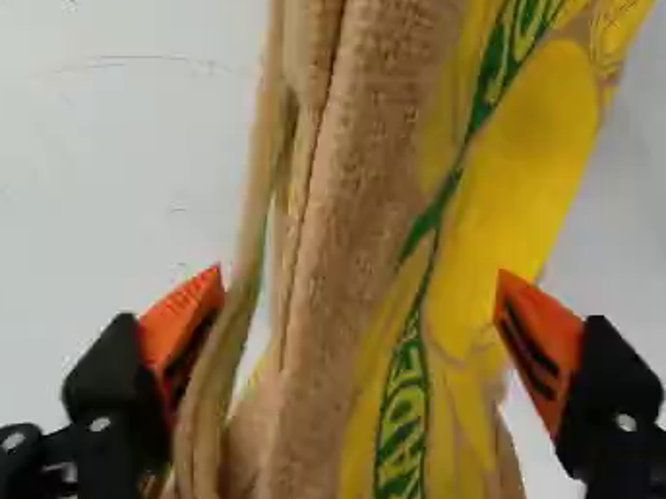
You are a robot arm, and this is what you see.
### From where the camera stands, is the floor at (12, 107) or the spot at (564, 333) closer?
The spot at (564, 333)

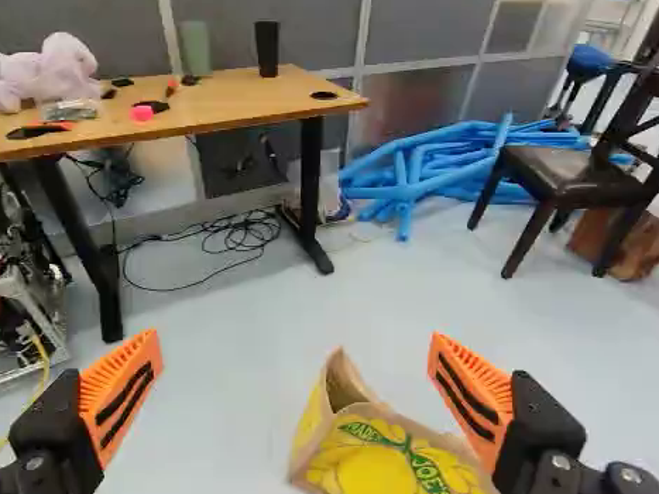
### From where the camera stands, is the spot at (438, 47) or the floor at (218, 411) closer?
The floor at (218, 411)

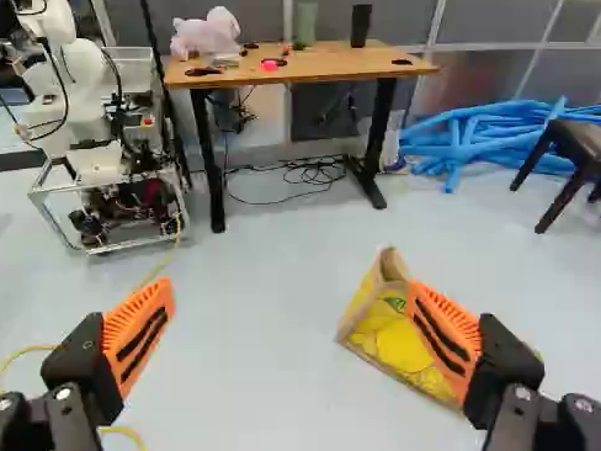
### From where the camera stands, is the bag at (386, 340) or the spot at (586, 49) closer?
The bag at (386, 340)

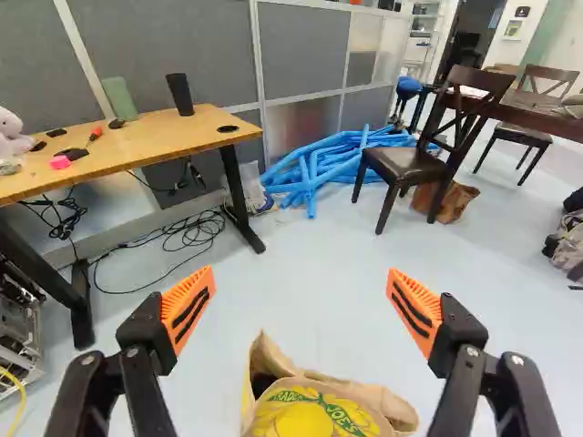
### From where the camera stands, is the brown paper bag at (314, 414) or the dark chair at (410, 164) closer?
The brown paper bag

